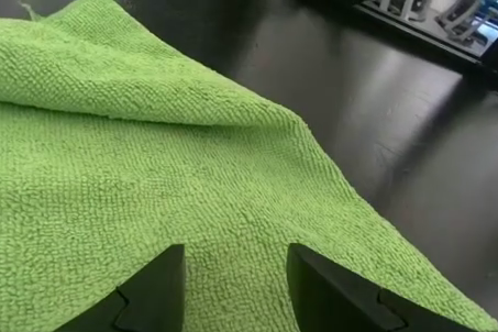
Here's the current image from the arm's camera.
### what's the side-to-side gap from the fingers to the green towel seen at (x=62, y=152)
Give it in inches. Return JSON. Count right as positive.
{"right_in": -2.8}

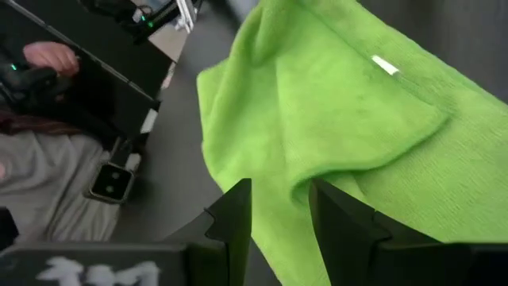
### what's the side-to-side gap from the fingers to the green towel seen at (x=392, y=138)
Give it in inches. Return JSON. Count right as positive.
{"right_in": 2.8}

